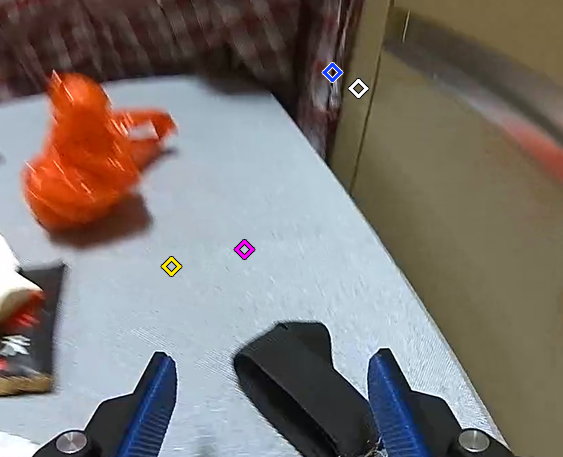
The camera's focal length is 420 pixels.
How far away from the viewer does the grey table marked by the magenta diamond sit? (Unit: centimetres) 26.1 centimeters
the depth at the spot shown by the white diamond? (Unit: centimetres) 35.3 centimeters
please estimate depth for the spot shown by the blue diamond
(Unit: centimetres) 38.7 centimeters
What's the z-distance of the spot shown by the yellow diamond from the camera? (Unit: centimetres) 24.3 centimeters
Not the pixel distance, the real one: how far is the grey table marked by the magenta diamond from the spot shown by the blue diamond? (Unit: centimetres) 21.9 centimeters
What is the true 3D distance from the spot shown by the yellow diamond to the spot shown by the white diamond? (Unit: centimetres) 22.6 centimeters
